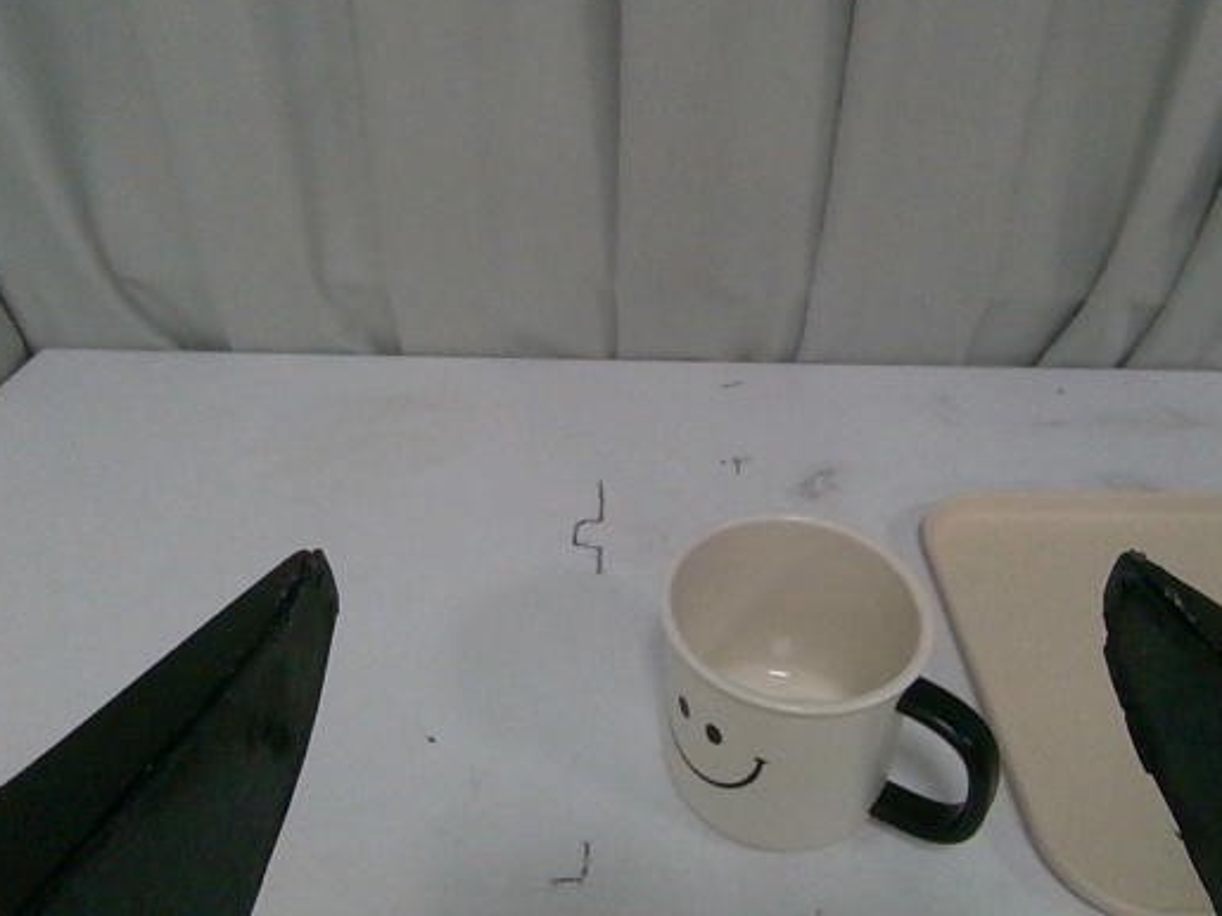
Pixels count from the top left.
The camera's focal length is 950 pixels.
Prompt: What distance separates the mug located at (796, 625) from the camera? No need to be exact.
Response: About 40 centimetres

Prompt: How wide do my fingers need to spread to hold the mug located at (796, 625)? No need to be exact.
Response: About 9 centimetres

